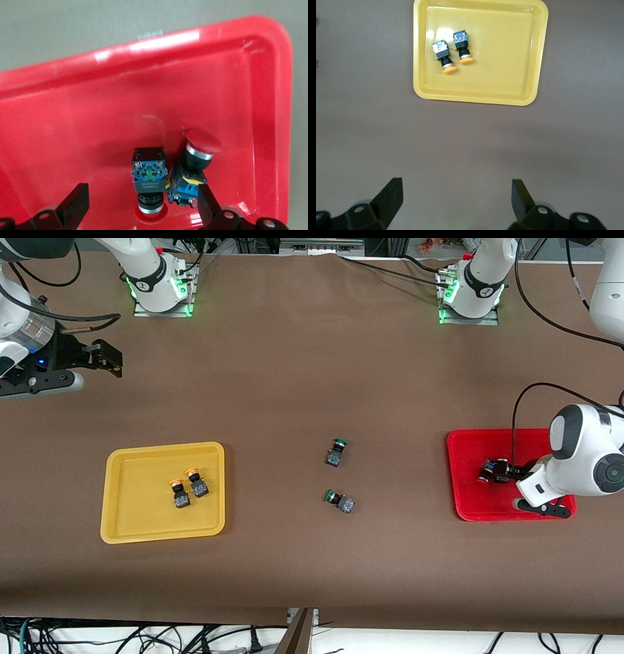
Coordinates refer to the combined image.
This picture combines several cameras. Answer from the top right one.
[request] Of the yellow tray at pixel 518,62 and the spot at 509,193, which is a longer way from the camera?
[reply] spot at 509,193
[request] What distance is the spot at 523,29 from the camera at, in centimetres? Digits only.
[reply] 48.7
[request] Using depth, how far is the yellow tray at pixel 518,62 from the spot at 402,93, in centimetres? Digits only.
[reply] 33.9
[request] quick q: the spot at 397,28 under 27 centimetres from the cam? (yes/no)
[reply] no
